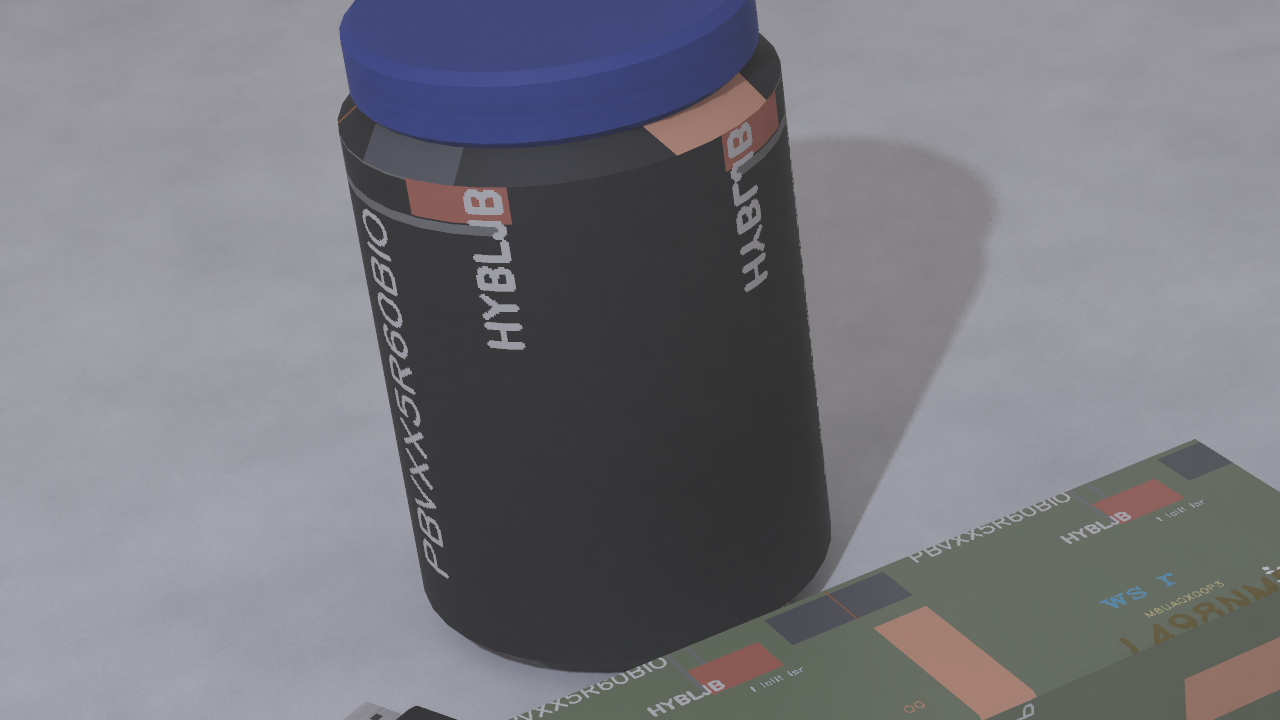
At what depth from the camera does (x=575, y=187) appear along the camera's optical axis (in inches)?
20.97

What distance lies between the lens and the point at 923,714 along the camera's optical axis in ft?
1.65

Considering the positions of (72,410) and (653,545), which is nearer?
(653,545)

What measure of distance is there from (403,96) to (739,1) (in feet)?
0.21

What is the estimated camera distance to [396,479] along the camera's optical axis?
66.6cm

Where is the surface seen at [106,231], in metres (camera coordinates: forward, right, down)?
(0.801, -0.142, -0.034)

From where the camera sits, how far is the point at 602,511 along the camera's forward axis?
1.851 ft

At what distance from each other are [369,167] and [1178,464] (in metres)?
0.16

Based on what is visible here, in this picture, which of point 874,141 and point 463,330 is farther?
point 874,141

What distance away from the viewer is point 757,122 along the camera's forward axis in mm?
550

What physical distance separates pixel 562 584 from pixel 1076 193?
0.23m

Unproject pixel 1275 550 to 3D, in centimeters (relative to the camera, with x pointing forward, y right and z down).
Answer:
(53.2, 11.2, 3.4)

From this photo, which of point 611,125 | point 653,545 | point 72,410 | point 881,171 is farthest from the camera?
point 881,171

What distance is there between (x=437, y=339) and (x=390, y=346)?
0.063 ft

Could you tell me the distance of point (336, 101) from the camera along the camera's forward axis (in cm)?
86.0

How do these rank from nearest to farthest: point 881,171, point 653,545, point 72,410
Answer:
1. point 653,545
2. point 72,410
3. point 881,171

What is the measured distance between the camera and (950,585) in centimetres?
53.5

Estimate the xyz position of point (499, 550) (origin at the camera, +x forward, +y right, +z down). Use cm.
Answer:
(57.5, -2.7, 3.6)

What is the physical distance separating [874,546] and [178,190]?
0.916ft

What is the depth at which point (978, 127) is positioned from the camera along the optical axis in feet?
2.59

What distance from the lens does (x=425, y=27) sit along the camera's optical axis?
0.55m

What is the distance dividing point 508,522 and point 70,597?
0.12 metres
